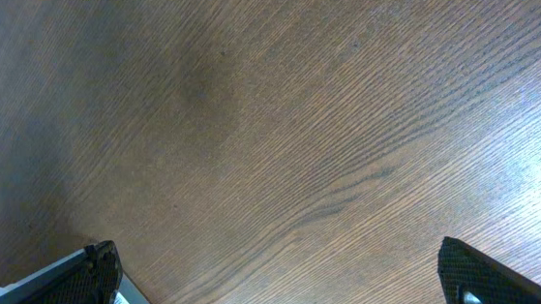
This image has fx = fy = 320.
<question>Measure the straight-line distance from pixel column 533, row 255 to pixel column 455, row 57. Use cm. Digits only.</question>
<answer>15.4</answer>
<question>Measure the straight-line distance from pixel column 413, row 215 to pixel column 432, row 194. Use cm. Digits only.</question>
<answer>2.2</answer>
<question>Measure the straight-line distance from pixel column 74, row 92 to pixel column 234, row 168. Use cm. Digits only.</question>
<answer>18.3</answer>
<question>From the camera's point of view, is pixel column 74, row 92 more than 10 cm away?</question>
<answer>yes</answer>
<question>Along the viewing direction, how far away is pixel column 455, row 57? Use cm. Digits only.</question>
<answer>21.2</answer>
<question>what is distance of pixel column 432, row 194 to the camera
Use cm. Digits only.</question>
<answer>23.6</answer>
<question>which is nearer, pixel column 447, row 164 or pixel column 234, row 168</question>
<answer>pixel column 447, row 164</answer>
